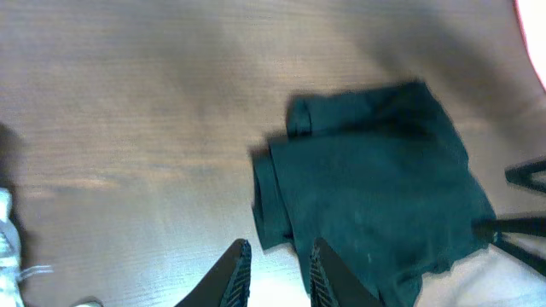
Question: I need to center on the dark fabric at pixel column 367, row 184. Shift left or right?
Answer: right

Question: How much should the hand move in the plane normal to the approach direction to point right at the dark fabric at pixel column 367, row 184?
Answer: 11.0 cm right, 10.7 cm down

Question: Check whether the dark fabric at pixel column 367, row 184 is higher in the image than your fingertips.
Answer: yes

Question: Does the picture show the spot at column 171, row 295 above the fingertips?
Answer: no

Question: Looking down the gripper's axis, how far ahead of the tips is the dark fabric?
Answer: ~21.1 cm

